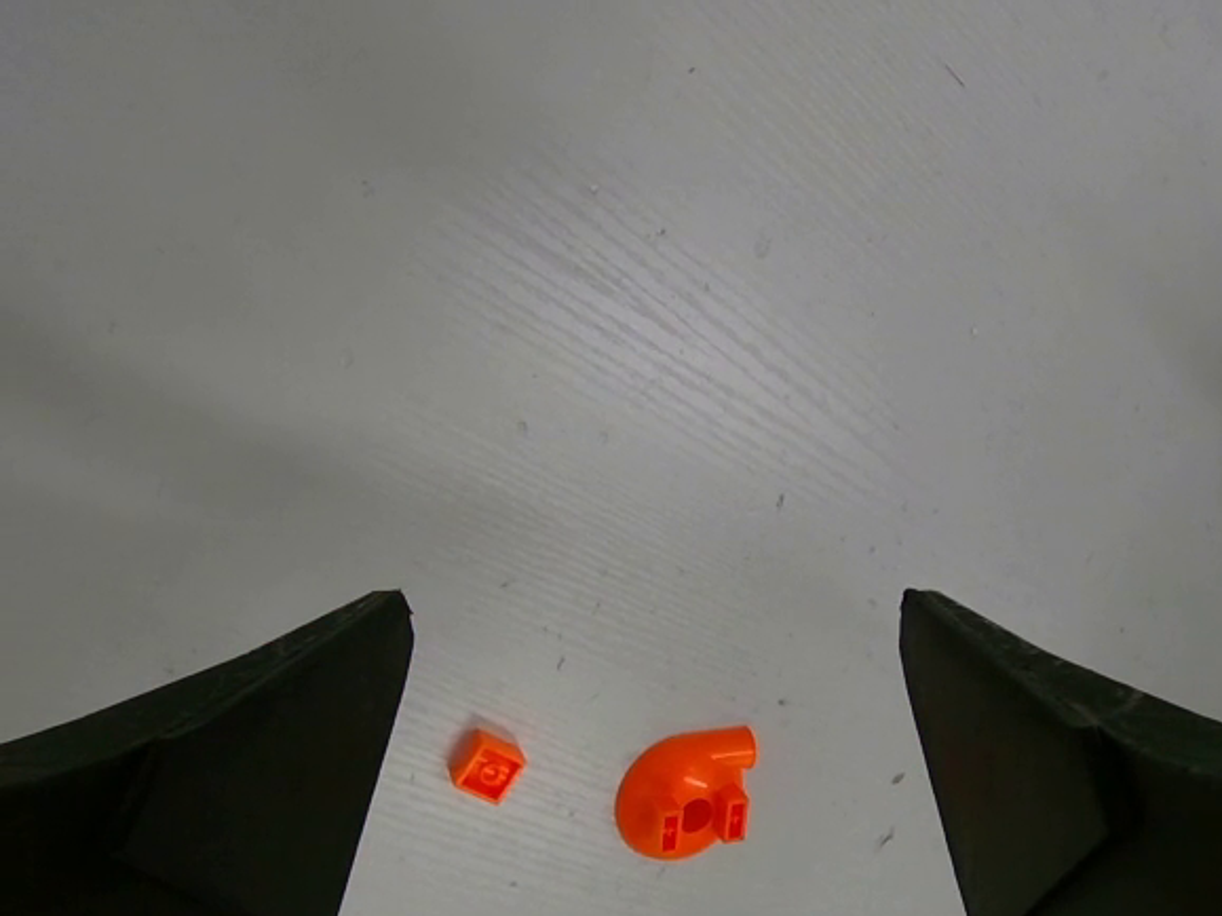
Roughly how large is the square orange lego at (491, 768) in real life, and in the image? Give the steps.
Physical span ~ 1.9 cm
Edge pixels: (458, 747), (511, 782)
Span in pixels = sqrt((511 - 458)**2 + (782 - 747)**2) = 64 px
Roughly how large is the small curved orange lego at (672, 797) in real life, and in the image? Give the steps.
Physical span ~ 4.1 cm
Edge pixels: (617, 804), (740, 789)
Span in pixels = sqrt((740 - 617)**2 + (804 - 789)**2) = 124 px
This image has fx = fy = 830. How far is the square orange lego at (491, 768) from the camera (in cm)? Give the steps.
Depth = focal length * physical span / span in pixels = 830 * 1.9 / 64 = 24.6 cm
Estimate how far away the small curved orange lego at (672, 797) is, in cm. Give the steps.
Depth = focal length * physical span / span in pixels = 830 * 4.1 / 124 = 27.4 cm
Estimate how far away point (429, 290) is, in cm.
21.4
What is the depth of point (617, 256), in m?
0.232
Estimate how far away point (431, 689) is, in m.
0.238
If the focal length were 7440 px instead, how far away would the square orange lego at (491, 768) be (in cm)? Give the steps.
Depth = focal length * physical span / span in pixels = 7440 * 1.9 / 64 = 220.9 cm
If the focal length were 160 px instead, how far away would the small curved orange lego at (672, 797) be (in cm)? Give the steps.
Depth = focal length * physical span / span in pixels = 160 * 4.1 / 124 = 5.3 cm
